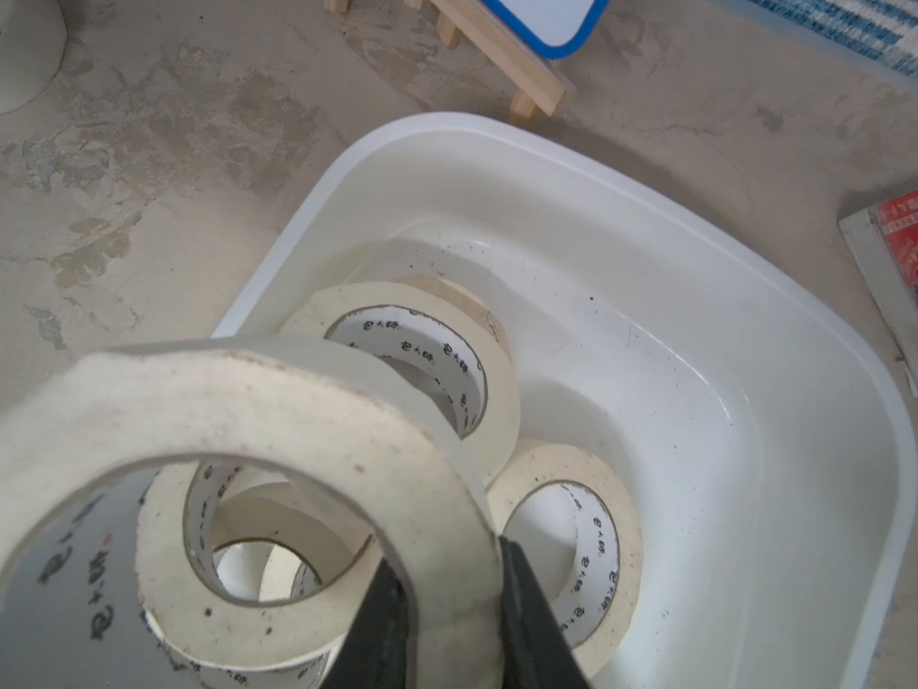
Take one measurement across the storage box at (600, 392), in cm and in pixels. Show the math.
True size ≈ 33.8 cm
Edges: (343, 152), (873, 648)
Apparent size = √((873 - 343)² + (648 - 152)²) = 726 px
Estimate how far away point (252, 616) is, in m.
0.149
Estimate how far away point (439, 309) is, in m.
0.225
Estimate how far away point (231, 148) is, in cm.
30.5
